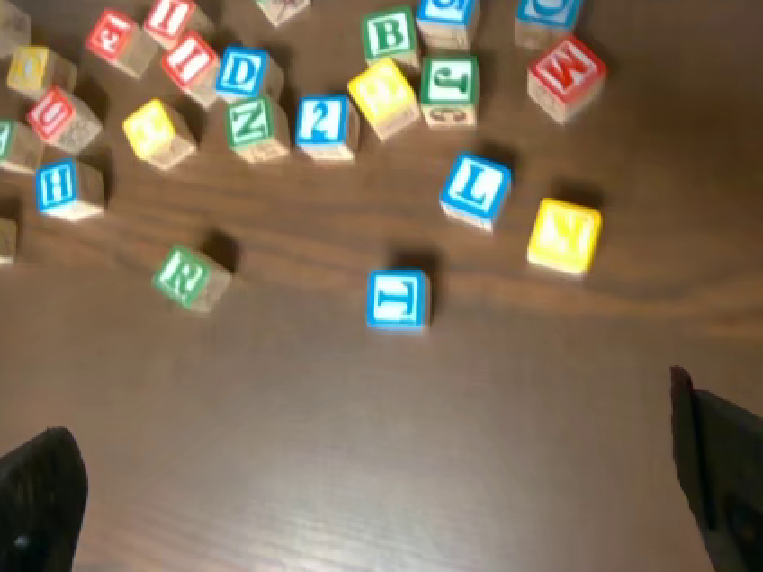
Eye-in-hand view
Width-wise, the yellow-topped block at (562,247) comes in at 1.2 in.
